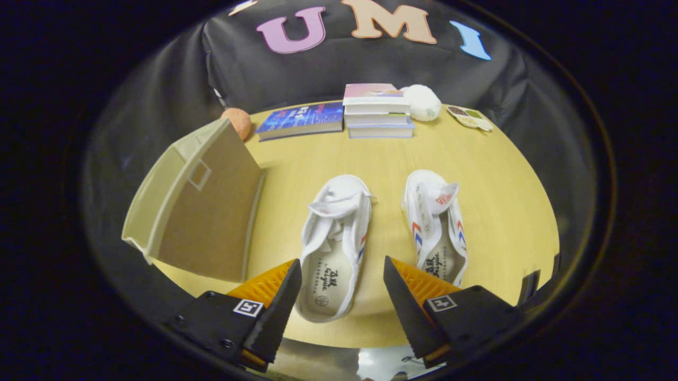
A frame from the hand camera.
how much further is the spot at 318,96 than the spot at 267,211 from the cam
383 mm

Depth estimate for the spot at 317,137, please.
432 mm

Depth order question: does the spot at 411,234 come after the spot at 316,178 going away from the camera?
no

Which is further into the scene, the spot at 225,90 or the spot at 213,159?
the spot at 225,90

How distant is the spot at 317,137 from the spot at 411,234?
354 mm

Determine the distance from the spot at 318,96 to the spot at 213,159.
684 mm

